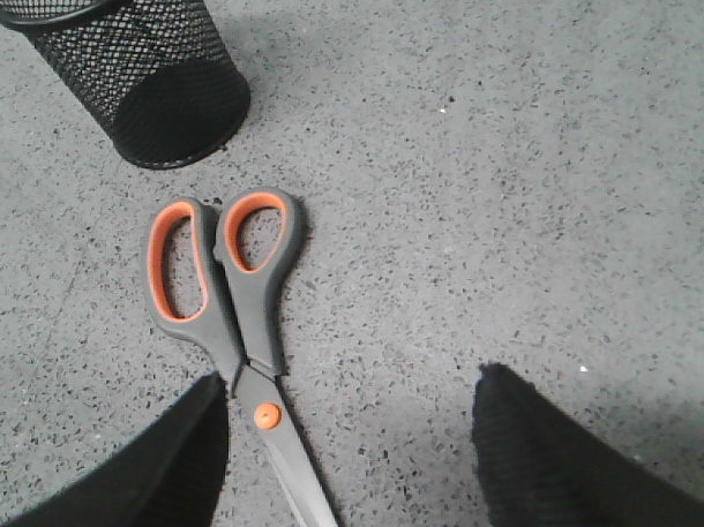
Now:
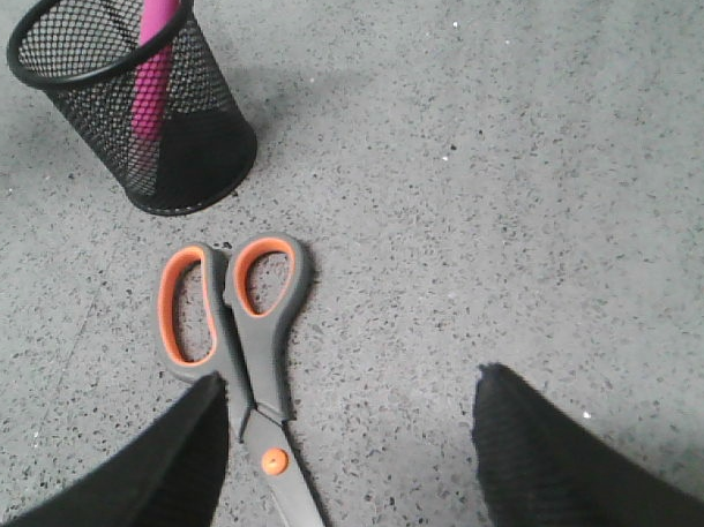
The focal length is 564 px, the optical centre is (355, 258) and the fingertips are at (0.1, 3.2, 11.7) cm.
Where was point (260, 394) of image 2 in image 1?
[252, 350]
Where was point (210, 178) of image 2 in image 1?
[201, 131]
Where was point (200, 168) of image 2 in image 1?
[189, 121]
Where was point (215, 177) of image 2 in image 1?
[205, 130]
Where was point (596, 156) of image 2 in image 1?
[598, 107]
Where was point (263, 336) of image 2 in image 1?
[255, 292]
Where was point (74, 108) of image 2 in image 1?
[55, 53]
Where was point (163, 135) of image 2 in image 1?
[152, 86]
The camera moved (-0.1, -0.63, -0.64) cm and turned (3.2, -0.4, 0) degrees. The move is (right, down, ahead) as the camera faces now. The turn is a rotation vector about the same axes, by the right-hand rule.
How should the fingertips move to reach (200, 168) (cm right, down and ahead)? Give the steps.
In image 1: (189, 121)
Lens distortion: small
Corrected for the turn = (189, 121) rotated by (-3.2, 0.4, 0) degrees = (195, 154)
Shift in y = 154 - 168 = -14 px
Pixels from centre = 154 - 258 = -104 px
Depth = (focal length * move down - pixels from centre * move ahead) / shift = (564 * (-0.63) - (-104) * (-0.64)) / (-14) = (-355.32 - 66.56) / (-14) = -421.88 / (-14) = 30.1 cm
Right of the camera = (x - centre x) * depth / focal length = (200 - 355) * 30.1 / 564 = -8.3 cm
Down from the camera = (y - centre y) * depth / focal length = (168 - 258) * 30.1 / 564 = -4.8 cm
From the fingertips = (right, down, depth) - fingertips = (-8.3, -4.8, 30.1) - (0.1, 3.2, 11.7) = (-8.4, -8.0, 18.4) cm
If I closed now, would that point be between the fingertips? no
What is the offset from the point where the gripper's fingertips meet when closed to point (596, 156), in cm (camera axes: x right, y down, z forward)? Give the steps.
In image 1: (598, 107)
Lens distortion: small
Corrected for the turn = (598, 107) rotated by (-3.2, 0.4, 0) degrees = (599, 140)
Shift in y = 140 - 156 = -16 px
Pixels from centre = 140 - 258 = -118 px
Depth = (focal length * move down - pixels from centre * move ahead) / shift = (564 * (-0.63) - (-118) * (-0.64)) / (-16) = (-355.32 - 75.52) / (-16) = -430.84 / (-16) = 26.9 cm
Right of the camera = (x - centre x) * depth / focal length = (596 - 355) * 26.9 / 564 = 11.5 cm
Down from the camera = (y - centre y) * depth / focal length = (156 - 258) * 26.9 / 564 = -4.9 cm
From the fingertips = (right, down, depth) - fingertips = (11.5, -4.9, 26.9) - (0.1, 3.2, 11.7) = (11.4, -8.1, 15.2) cm
If I closed now, would that point be between the fingertips? no
